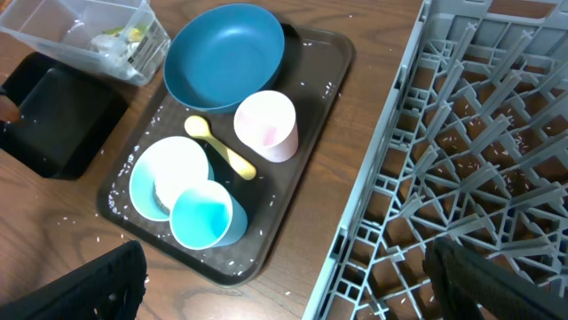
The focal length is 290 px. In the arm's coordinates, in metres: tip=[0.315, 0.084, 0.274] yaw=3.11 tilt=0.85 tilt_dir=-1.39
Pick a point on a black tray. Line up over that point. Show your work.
Black tray: at (318, 53)
Spot straight below the gripper: (327, 273)
Error right in the image ≈ -0.005 m
Error up in the image ≈ 0.331 m
Image right, in the arm's axes = (cos(yaw), sin(yaw)) = (cos(3.11), sin(3.11)) = (-1.000, 0.032)
Image up, in the arm's axes = (-sin(yaw), cos(yaw)) = (-0.032, -1.000)
Move = error right × image right + error up × image up = -0.005 × (-1.000, 0.032) + 0.331 × (-0.032, -1.000) = (-0.006, -0.331) m
Goal = tip + move = (0.315, 0.084) + (-0.006, -0.331) = (0.309, -0.247) m
Length of the move = √((-0.006)² + (-0.331)²) = 0.331 m
Lined up to begin with (within 0.02 m)? 0.331 ≥ 0.02, so no
